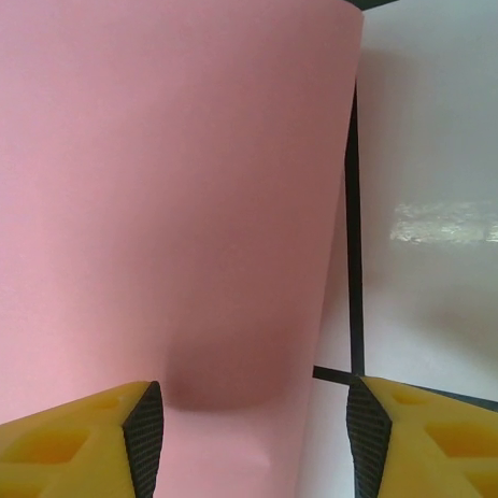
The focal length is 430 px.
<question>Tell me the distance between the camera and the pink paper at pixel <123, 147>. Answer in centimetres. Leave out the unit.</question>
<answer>9.9</answer>
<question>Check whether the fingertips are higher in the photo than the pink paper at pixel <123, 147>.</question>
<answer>no</answer>
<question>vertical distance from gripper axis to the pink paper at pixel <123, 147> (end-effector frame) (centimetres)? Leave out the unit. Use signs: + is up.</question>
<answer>4.8</answer>
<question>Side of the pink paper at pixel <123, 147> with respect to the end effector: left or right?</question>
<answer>left</answer>
